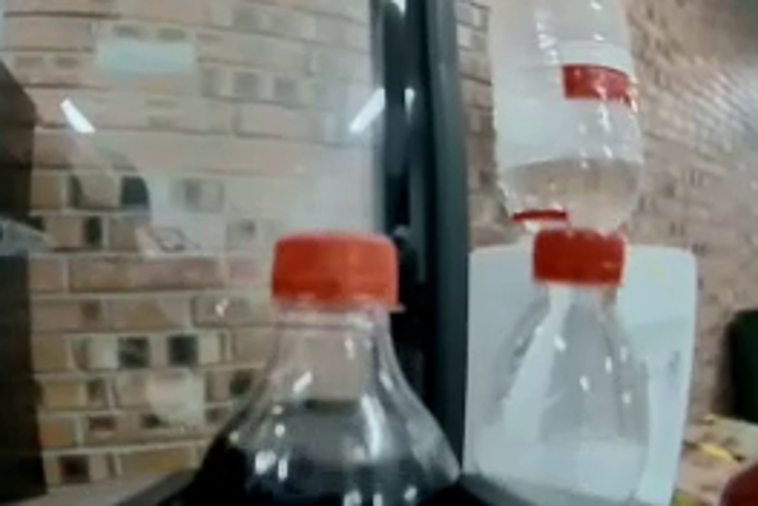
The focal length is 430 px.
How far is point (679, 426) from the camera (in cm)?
57.0
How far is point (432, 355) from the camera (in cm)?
23.0
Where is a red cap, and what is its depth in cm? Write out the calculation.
Position in the image: (340, 268)
Opposite edges: (274, 270), (394, 270)
Size in the image = 394 − 274 = 120 px
Actual size ≈ 2.6 cm
Depth = focal length × actual size ÷ size in the image = 430 × 2.6 ÷ 120 = 9.3 cm
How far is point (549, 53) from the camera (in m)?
0.586
